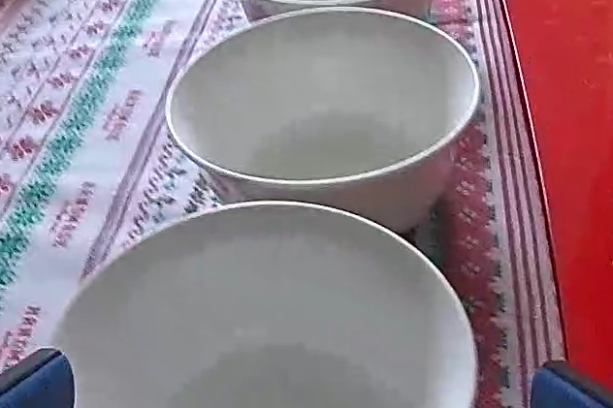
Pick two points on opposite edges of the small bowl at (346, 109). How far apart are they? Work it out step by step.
Actual size ≈ 10.6 cm
Edges: (174, 84), (459, 133)
Size in pixels = √((459 - 174)² + (133 - 84)²) = 289 px
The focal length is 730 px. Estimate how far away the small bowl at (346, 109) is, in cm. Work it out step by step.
Distance = focal length · actual size / size in pixels = 730 · 10.6 / 289 = 26.8 cm
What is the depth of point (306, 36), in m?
0.29
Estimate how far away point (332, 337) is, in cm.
18.0
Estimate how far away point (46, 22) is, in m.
0.43
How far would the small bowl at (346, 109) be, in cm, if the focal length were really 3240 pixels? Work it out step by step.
Distance = focal length · actual size / size in pixels = 3240 · 10.6 / 289 = 118.8 cm
